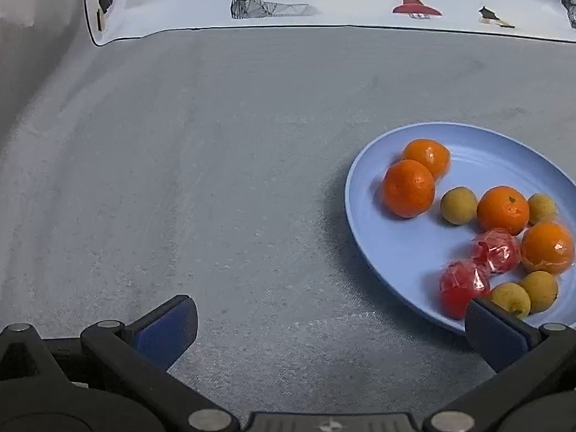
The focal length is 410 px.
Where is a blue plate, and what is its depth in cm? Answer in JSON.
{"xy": [409, 254], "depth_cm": 26.6}
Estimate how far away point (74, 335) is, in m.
0.193
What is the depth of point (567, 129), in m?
0.405
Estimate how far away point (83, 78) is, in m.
0.374
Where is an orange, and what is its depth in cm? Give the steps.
Position in the image: (409, 186)
Opposite edges: (408, 159), (408, 217)
Span in pixels = 217 − 159 = 58 px
Actual span ≈ 3.9 cm
Depth = focal length × actual span / span in pixels = 410 × 3.9 / 58 = 27.6 cm
